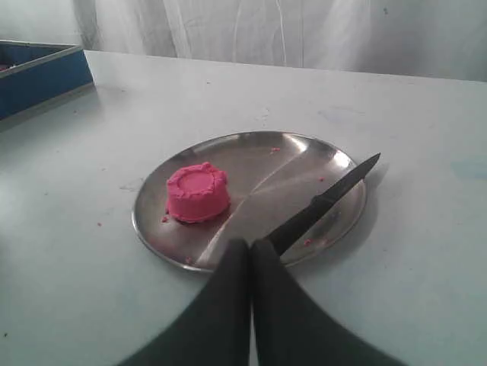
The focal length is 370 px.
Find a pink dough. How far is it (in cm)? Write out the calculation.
Position in the image: (198, 192)
Endpoints: (167, 198), (227, 188)
Span in the image = √((227 - 167)² + (198 - 188)²) = 61 px
Actual span ≈ 6.8 cm
Depth = focal length · actual span / span in the image = 370 · 6.8 / 61 = 41.2 cm
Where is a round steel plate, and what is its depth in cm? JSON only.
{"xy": [251, 157], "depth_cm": 52.8}
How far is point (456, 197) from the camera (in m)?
0.419
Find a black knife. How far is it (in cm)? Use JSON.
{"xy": [319, 205], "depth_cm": 40.0}
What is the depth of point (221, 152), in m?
0.538
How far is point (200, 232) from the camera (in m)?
0.404
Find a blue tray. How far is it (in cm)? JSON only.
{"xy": [38, 72], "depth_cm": 81.7}
